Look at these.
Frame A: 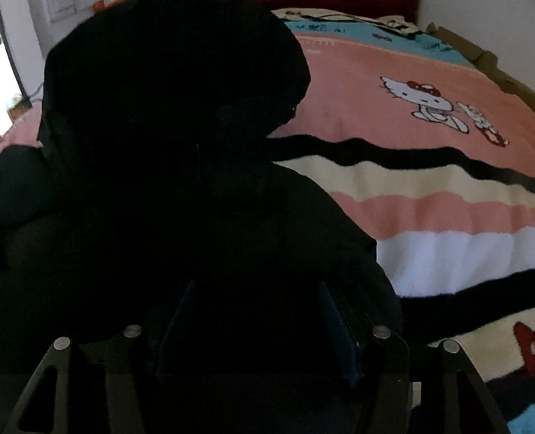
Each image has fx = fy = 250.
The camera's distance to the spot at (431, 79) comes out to 45 centimetres.
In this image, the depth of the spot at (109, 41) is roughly 18 centimetres.
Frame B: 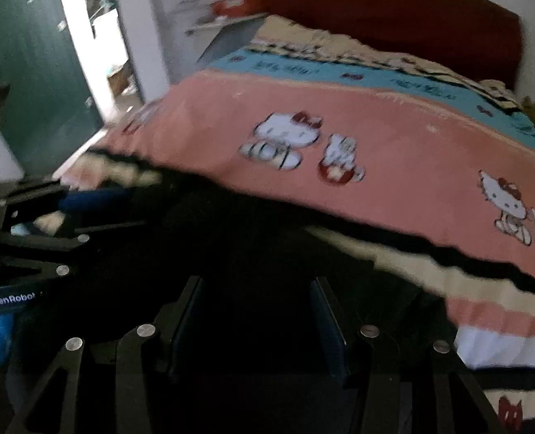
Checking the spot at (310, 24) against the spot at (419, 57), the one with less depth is the spot at (419, 57).
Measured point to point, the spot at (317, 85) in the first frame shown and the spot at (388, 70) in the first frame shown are 25 centimetres apart.
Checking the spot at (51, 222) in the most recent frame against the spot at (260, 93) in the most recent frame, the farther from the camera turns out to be the spot at (260, 93) in the most recent frame.
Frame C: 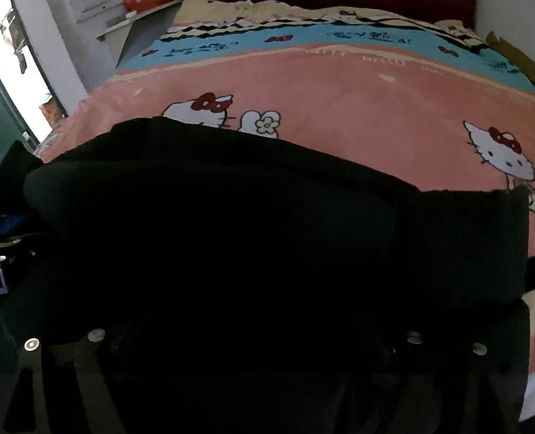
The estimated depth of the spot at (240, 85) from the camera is 43 centimetres.
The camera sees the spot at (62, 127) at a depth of 48 centimetres.
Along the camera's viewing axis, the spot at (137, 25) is 81 centimetres out.
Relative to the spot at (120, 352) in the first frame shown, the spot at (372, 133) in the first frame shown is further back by 22 centimetres.
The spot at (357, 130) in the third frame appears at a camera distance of 32 centimetres.
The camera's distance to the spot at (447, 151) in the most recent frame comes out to 28 centimetres.
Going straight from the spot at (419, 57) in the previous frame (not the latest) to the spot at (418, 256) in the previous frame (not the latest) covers 119 centimetres.
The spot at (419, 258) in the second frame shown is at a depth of 32 centimetres.
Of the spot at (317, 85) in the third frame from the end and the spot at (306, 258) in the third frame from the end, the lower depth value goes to the spot at (306, 258) in the third frame from the end.
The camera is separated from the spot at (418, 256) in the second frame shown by 32 centimetres.
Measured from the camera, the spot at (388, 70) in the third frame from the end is 46 centimetres away.
